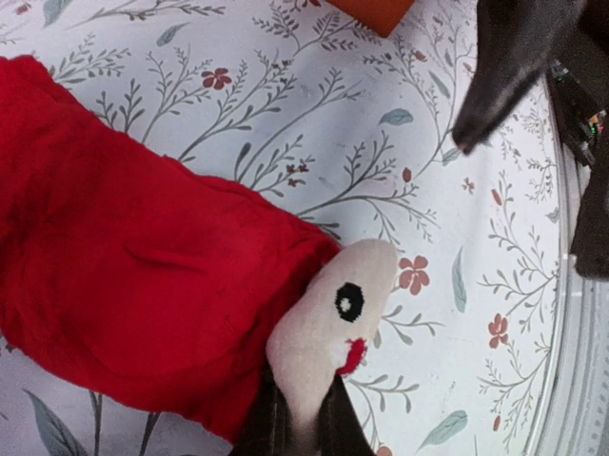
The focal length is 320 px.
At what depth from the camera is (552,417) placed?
0.135 metres

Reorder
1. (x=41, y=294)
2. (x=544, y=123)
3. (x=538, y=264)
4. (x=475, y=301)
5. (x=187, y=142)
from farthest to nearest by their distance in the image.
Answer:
1. (x=544, y=123)
2. (x=538, y=264)
3. (x=475, y=301)
4. (x=187, y=142)
5. (x=41, y=294)

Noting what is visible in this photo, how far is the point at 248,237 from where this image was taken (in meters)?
0.097

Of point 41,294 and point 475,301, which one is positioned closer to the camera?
point 41,294

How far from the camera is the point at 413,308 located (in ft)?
0.416

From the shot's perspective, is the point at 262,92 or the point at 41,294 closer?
the point at 41,294

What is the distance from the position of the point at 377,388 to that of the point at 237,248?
75mm

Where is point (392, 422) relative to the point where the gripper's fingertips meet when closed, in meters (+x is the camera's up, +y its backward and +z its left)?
(-0.026, -0.014, -0.035)

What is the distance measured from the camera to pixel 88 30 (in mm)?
118

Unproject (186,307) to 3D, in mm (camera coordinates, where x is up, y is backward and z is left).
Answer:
(-23, -82, 31)

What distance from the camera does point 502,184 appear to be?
177 millimetres

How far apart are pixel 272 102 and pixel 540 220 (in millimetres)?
191

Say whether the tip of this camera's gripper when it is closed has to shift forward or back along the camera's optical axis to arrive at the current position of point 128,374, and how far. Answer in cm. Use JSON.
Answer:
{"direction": "back", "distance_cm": 2.2}

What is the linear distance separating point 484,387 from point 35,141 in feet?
0.695

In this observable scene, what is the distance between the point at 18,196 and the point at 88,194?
2.5 cm

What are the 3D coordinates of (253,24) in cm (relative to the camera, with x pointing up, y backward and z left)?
(10.7, -15.1, 2.6)

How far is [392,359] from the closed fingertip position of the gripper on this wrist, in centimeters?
4.2

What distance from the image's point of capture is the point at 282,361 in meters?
0.079

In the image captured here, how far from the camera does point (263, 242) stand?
9.8 centimetres

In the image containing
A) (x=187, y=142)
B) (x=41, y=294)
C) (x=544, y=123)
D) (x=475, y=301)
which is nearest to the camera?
(x=41, y=294)

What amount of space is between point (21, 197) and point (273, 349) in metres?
0.090

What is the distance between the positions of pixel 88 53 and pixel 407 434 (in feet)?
0.717

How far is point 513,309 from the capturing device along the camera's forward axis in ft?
0.485

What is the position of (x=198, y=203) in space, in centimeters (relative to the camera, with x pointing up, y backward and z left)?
(0.6, -9.7, 3.2)

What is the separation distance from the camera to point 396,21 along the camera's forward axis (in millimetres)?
173

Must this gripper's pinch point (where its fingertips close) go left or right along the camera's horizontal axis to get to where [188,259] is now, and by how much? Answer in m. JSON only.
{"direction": "left", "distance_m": 0.031}

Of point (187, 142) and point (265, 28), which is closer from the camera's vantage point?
point (187, 142)
